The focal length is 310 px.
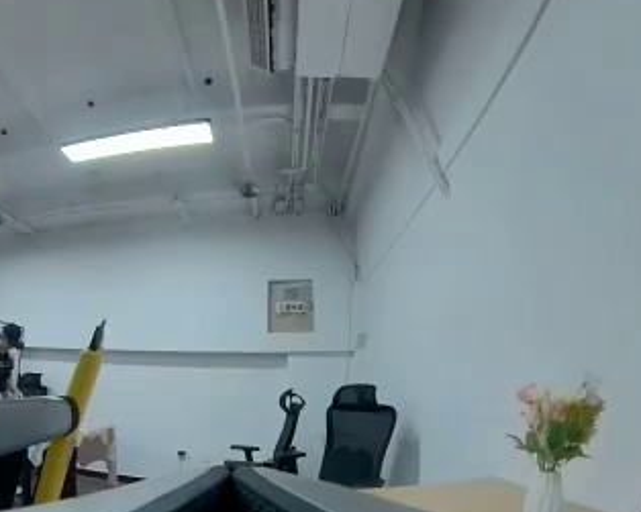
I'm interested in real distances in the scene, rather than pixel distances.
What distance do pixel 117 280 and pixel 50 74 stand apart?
2158 mm

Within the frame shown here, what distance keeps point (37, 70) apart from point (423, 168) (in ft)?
9.51

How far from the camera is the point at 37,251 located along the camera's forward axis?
114.25 inches

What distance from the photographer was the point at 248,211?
3429 mm

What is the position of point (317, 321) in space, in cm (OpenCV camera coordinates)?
(-1.8, 64.9, 308.4)

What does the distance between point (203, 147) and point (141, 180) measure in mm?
840

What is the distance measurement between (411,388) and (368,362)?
2.996 feet

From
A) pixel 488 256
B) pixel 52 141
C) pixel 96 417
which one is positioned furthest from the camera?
pixel 96 417

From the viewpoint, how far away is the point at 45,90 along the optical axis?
1.87 m

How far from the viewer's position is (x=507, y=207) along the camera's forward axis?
3.821ft

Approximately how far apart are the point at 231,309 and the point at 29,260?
2.82 m

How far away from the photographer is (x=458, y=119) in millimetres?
1453

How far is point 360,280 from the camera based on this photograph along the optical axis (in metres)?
3.15

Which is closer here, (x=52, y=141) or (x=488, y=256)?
(x=488, y=256)

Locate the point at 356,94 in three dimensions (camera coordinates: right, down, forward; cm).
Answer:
(31.1, -124.9, 241.2)

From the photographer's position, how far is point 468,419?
128.6cm

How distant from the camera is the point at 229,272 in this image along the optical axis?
3137mm

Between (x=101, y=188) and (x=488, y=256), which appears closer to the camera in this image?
(x=488, y=256)

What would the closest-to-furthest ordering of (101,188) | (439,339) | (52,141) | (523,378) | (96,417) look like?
(523,378) < (439,339) < (52,141) < (96,417) < (101,188)

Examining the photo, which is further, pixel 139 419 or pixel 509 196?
pixel 139 419

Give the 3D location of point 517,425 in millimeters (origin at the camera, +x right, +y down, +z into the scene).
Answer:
(756, 566, 985)

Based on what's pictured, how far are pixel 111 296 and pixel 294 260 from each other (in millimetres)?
2082

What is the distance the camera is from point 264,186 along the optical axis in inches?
122.79
